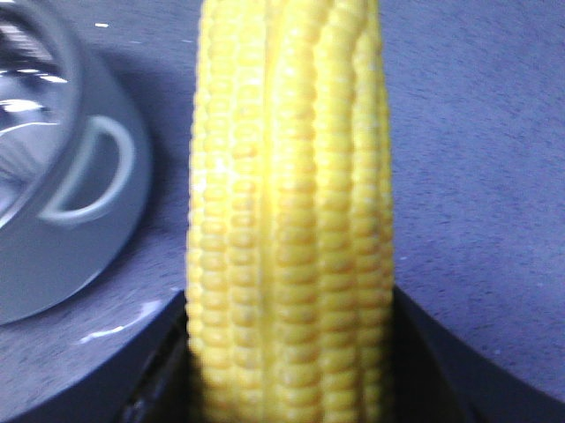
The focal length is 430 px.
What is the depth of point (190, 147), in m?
0.406
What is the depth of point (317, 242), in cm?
8.0
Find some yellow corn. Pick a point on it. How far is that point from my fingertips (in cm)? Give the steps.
Where the fingertips would meet: pixel (290, 320), depth ≈ 11.7 cm
Yellow corn: pixel (289, 257), depth ≈ 7.8 cm
Forward = object depth - fingertip depth = 7.8 - 11.7 = -3.9 cm
Right of the fingertips ≈ -0.1 cm
Down from the fingertips ≈ -2.2 cm
Distance = √(forward² + right² + down²) = √((-3.9)² + (-0.1)² + (-2.2)²) = 4.5 cm
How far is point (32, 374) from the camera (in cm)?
34.1
